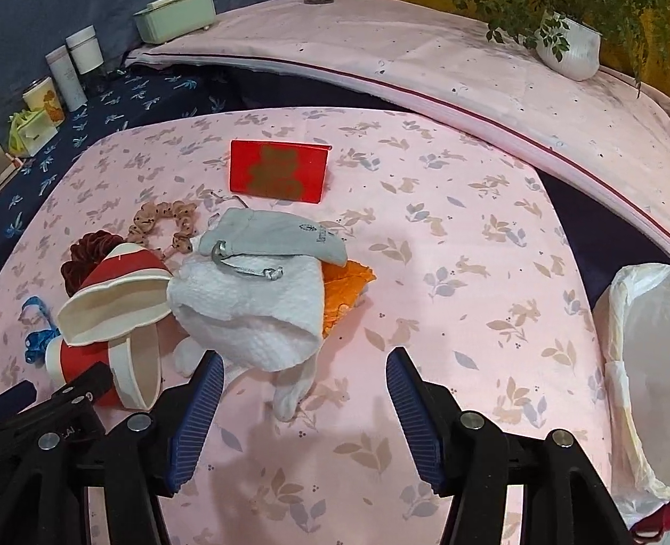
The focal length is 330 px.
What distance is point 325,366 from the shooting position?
21.4cm

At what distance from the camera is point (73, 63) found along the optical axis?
52.4cm

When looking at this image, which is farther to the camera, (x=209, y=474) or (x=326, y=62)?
(x=326, y=62)

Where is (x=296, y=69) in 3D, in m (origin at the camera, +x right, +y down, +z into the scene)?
(-0.053, -0.316, 0.443)

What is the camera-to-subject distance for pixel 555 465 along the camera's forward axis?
0.189 ft

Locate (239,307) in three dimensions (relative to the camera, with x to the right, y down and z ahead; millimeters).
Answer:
(-49, 18, 164)

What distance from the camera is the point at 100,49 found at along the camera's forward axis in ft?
1.844

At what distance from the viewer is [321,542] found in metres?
0.147

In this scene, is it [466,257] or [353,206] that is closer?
[466,257]

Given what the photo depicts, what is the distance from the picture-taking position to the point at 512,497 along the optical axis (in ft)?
0.513

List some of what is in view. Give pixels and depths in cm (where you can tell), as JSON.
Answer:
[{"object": "orange scrap", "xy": [346, 290], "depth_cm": 19.1}, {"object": "grey pouch", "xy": [272, 237], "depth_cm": 20.7}, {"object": "potted plant", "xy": [565, 39]}, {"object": "crumpled white paper towel", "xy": [250, 311], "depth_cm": 16.1}, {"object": "white bag", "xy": [666, 370]}]

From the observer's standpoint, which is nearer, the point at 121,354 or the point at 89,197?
the point at 121,354

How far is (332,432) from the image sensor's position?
7.43 inches

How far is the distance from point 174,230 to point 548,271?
34.6cm

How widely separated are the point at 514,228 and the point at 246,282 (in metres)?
0.248

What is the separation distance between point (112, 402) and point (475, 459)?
22.1 cm

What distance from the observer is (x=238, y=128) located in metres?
0.382

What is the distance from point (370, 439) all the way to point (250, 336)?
99 mm
